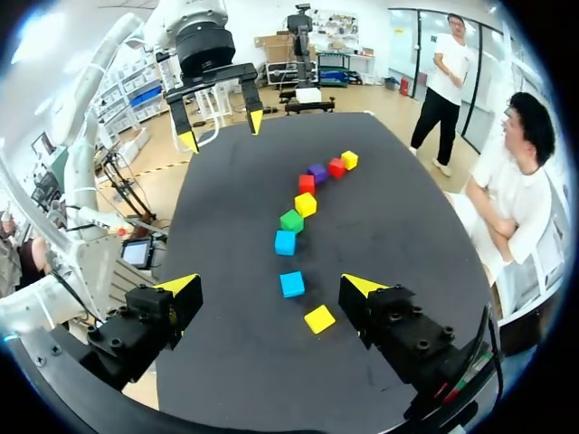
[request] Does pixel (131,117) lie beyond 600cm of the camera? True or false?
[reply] False.
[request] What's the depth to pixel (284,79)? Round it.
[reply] Approx. 307cm.
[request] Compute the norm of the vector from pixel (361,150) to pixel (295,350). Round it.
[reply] Approx. 50cm.
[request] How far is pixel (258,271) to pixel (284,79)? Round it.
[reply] Approx. 383cm.
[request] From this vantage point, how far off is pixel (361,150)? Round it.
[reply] Approx. 48cm.
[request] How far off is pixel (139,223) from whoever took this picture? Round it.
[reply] Approx. 60cm.
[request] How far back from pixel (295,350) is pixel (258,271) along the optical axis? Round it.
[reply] Approx. 9cm.
